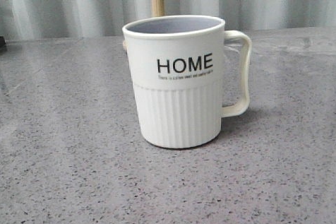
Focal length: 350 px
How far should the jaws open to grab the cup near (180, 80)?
about 108 mm
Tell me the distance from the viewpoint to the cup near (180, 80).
about 267 mm
